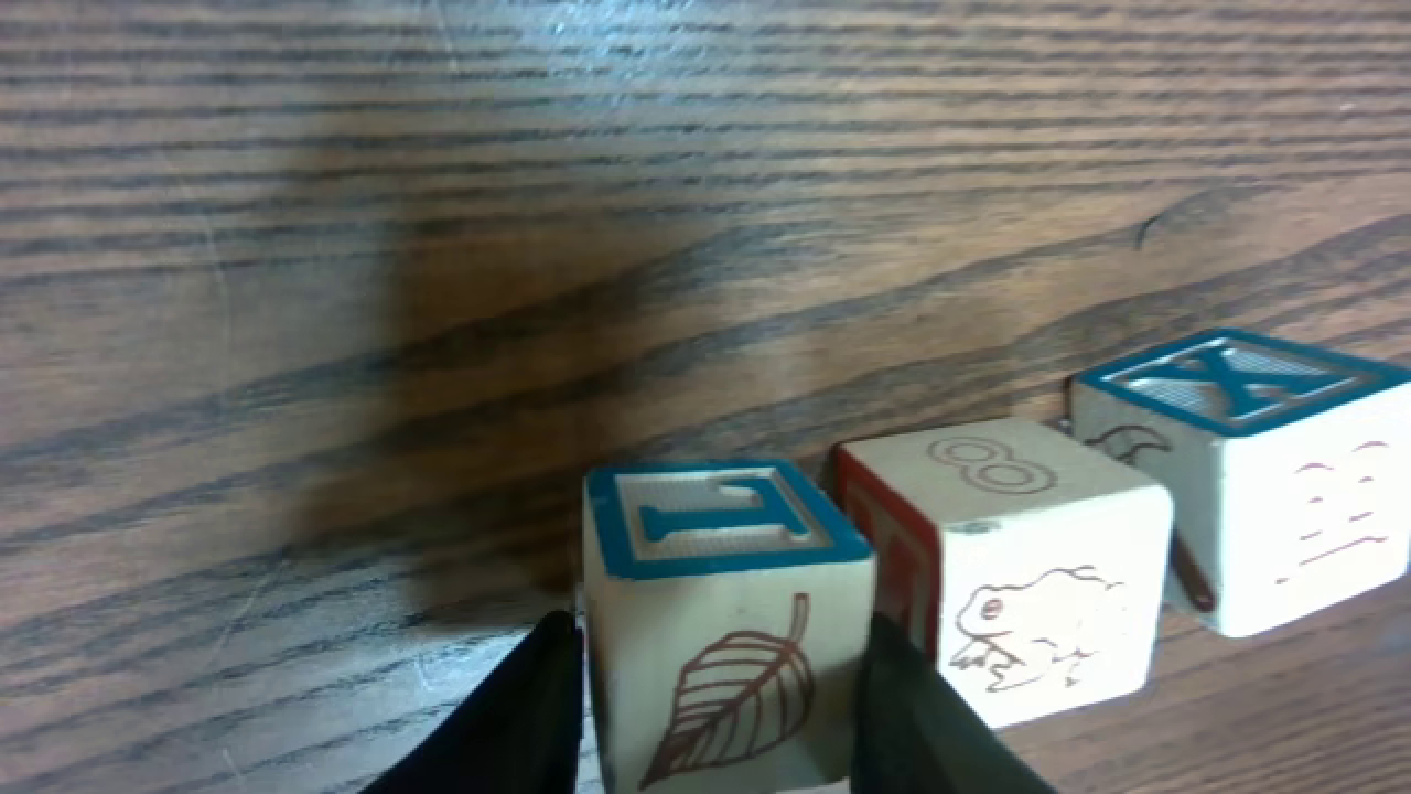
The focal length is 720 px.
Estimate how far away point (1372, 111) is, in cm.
11.1
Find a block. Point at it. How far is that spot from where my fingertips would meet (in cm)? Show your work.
Where the fingertips would meet: at (701, 652), depth: about 9.5 cm
Block: at (728, 559), depth: about 7.6 cm
Ahead = object depth - fingertip depth = 7.6 - 9.5 = -1.9 cm
Right of the fingertips: about 0.3 cm
Down from the fingertips: about -1.7 cm
Straight-line distance = sqrt(ahead^2 + right^2 + down^2) = sqrt((-1.9)^2 + 0.3^2 + (-1.7)^2) = 2.6 cm
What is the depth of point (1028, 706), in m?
0.087
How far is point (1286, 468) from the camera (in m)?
0.088
